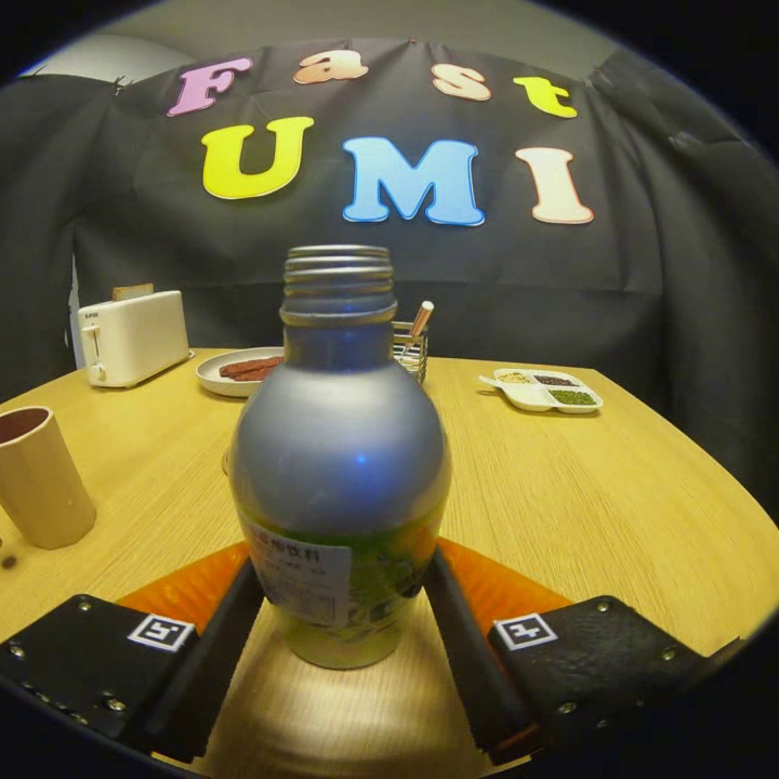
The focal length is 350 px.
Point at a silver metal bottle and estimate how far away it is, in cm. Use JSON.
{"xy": [339, 469], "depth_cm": 8.0}
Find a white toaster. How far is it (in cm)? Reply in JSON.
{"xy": [132, 328], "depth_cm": 51.3}
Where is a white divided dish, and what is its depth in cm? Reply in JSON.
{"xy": [527, 393], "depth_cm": 42.3}
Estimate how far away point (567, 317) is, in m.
0.632
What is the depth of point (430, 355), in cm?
75.4
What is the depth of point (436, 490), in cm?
9.2
